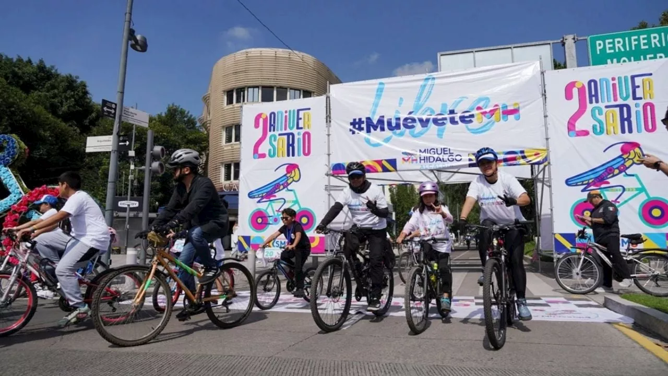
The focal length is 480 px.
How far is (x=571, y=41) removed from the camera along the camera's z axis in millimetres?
13891

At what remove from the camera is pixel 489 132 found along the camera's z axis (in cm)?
1127

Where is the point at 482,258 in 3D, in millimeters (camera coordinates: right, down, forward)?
(1498, 711, 4797)

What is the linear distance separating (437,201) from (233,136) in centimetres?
2798

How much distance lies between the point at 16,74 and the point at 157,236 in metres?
36.8

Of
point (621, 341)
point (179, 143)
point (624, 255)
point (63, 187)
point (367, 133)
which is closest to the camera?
point (621, 341)

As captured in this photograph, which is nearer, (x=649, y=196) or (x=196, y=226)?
(x=196, y=226)

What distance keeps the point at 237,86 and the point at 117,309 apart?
29.1 metres

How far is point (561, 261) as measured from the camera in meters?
8.01

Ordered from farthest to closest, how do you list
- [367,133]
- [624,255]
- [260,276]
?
[367,133] → [624,255] → [260,276]

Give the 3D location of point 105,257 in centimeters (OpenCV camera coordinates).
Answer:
(-410, 125, 856)

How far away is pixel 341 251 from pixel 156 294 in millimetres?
1915

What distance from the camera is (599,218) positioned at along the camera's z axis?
8070 mm

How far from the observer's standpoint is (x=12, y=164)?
36.1ft

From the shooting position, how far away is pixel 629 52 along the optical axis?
1235 centimetres

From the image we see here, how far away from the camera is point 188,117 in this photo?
4525 centimetres

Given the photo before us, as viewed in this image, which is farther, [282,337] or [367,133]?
[367,133]

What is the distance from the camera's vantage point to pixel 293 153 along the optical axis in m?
13.3

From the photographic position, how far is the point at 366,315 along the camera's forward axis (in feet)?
18.9

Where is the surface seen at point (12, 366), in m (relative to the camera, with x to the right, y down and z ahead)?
(-2.39, 1.33, 3.55)

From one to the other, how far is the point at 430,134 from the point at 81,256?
868 cm

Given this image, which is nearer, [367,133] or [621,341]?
[621,341]

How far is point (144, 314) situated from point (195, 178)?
1.47 meters
